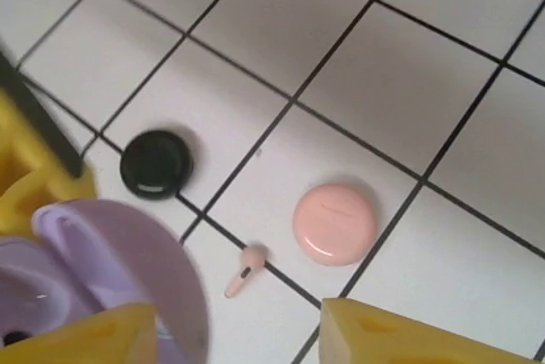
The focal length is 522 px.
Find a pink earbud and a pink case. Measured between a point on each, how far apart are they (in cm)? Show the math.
Pink earbud: pixel (246, 270), depth ≈ 31.0 cm
Pink case: pixel (334, 222), depth ≈ 30.4 cm
Gap in the image plane ≈ 5.9 cm
Depth gap = 31.0 - 30.4 = 0.6 cm
Straight-line distance = √(gap in the image plane² + depth gap²) = √(5.9² + 0.6²) = 5.9 cm
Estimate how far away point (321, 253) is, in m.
0.301
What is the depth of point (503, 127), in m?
0.328
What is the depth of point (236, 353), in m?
0.303
